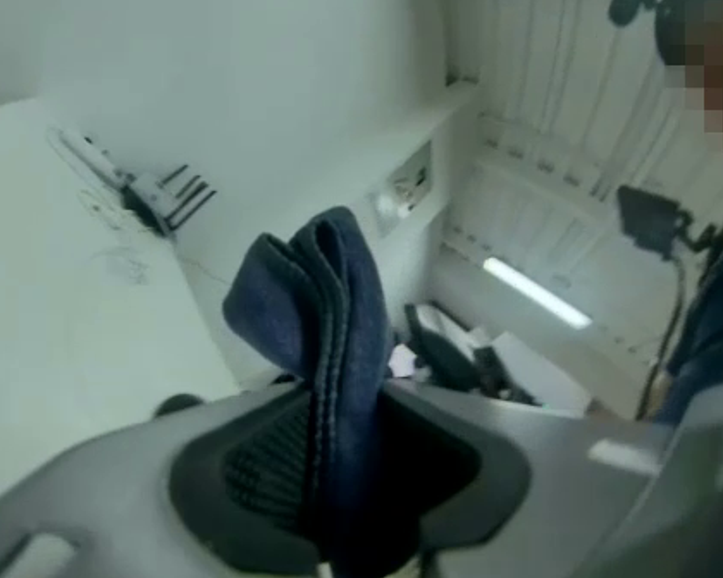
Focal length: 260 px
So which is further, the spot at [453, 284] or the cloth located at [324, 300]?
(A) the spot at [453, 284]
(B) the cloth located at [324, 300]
(A)
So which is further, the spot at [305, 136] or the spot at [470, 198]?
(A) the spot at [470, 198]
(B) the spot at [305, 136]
(A)
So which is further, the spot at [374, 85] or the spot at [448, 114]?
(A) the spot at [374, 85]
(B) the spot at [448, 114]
(B)
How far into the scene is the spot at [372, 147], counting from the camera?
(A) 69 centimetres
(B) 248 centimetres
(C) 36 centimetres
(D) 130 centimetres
(D)
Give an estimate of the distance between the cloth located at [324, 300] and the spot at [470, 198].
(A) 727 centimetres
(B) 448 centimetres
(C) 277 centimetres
(C)
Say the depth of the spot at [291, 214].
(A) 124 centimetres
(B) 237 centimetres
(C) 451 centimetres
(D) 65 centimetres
(A)
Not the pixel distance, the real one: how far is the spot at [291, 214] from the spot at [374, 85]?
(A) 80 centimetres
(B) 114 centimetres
(A)
